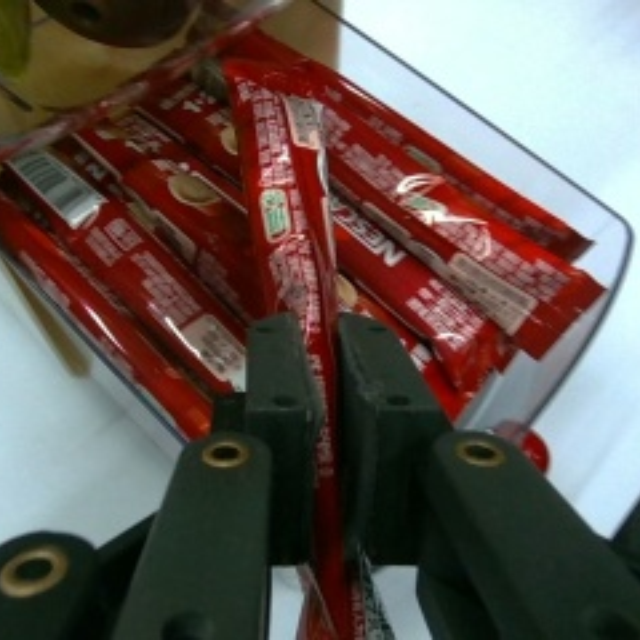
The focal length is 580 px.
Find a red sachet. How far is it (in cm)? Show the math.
Pixel: (188, 321)
Edges: (112, 287), (157, 241)
Apparent span = √((157 − 112)² + (287 − 241)²) = 64 px
Physical span ≈ 1.7 cm
Distance = focal length × physical span / apparent span = 580 × 1.7 / 64 = 15.4 cm
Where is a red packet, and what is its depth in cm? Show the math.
Pixel: (84, 300)
Edges: (70, 318), (103, 286)
Apparent span = √((103 − 70)² + (318 − 286)²) = 46 px
Physical span ≈ 1.1 cm
Distance = focal length × physical span / apparent span = 580 × 1.1 / 46 = 13.9 cm
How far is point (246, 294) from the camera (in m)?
0.147
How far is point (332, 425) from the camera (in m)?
0.093
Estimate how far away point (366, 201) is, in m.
0.167
